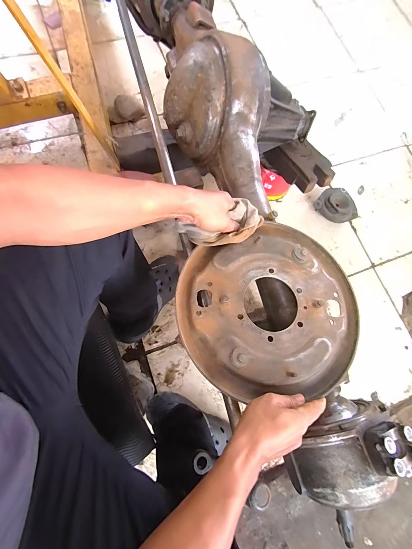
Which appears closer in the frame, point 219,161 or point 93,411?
point 93,411

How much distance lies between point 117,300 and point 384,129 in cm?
115.7

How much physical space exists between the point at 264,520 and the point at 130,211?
2.610 ft

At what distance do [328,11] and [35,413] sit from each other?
1.655 metres

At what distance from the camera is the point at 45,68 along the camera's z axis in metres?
0.916

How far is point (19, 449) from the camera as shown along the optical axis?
261 millimetres

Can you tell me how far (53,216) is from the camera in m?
0.265

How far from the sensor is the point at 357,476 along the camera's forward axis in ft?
1.113

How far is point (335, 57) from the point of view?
3.304 feet

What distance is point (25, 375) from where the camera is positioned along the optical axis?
314 mm

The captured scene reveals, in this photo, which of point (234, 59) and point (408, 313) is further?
point (408, 313)

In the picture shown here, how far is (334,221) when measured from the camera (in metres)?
0.837

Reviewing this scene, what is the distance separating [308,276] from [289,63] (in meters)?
1.053

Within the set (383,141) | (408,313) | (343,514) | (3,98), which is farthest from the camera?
(383,141)

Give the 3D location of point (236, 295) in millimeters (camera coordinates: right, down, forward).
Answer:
(50, 35, 404)

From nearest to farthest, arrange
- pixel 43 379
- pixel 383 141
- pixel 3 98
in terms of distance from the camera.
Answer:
pixel 43 379 → pixel 3 98 → pixel 383 141

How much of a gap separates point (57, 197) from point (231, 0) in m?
1.371

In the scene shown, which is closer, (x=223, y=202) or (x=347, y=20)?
(x=223, y=202)

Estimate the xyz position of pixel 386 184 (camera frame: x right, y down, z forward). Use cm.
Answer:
(65.3, -32.5, 89.5)

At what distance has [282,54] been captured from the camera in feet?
3.330

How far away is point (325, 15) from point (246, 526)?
1.817 m

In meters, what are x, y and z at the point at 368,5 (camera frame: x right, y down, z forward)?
(0.683, -1.128, 1.037)

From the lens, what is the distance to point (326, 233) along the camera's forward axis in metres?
0.853
